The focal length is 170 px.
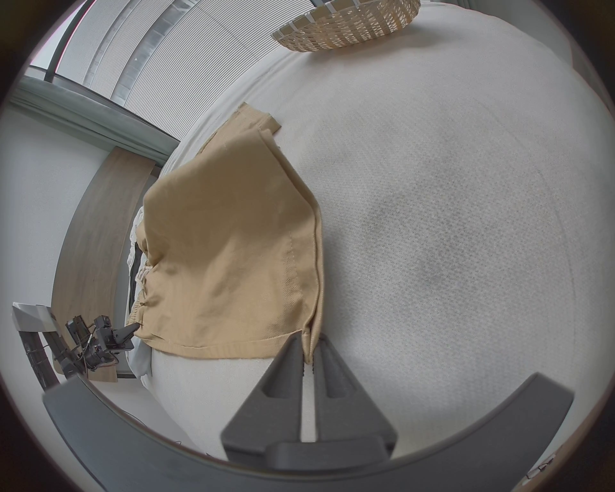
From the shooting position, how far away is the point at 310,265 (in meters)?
0.089

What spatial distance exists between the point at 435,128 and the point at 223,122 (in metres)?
0.432

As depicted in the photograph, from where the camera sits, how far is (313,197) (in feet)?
0.274

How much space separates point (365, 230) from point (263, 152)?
0.213ft

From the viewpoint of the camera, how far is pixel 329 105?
12.4 centimetres

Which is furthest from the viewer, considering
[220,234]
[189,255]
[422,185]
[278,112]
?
[278,112]

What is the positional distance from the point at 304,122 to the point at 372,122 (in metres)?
0.071

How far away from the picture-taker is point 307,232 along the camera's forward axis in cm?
9.0

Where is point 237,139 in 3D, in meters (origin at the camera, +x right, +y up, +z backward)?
(-0.035, 0.054, -0.070)

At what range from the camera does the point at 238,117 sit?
0.838 feet

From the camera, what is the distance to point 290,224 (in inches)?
3.70

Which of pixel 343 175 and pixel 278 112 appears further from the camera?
pixel 278 112

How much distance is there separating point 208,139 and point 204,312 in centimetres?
38.1

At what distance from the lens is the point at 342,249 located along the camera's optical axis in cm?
8.9

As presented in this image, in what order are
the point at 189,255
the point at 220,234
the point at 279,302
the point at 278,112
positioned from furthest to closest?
the point at 278,112, the point at 189,255, the point at 220,234, the point at 279,302

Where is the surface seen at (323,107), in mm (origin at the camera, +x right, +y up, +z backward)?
(15, 132, -129)

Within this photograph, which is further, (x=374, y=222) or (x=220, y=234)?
(x=220, y=234)

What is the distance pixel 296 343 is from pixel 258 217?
0.075m

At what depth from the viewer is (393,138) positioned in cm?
8.5

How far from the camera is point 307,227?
0.089 metres

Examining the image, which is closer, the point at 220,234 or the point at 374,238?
the point at 374,238

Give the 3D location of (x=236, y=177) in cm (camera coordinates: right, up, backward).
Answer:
(-3.9, 3.9, -8.5)

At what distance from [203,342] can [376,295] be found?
6.61 inches
